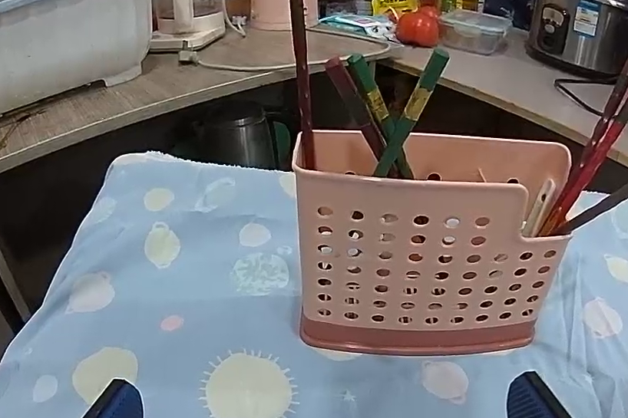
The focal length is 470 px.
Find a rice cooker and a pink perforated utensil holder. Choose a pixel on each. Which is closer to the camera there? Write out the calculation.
Rice cooker: at (582, 11), depth ≈ 77.1 cm
Pink perforated utensil holder: at (417, 256), depth ≈ 29.4 cm
Comparison: 29.4 < 77.1
Answer: pink perforated utensil holder
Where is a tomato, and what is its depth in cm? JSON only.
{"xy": [418, 26], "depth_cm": 91.7}
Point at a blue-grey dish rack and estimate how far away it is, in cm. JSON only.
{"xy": [29, 30], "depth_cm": 50.5}
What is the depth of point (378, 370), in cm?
33.1
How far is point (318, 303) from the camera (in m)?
0.328
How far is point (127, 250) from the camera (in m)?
0.420
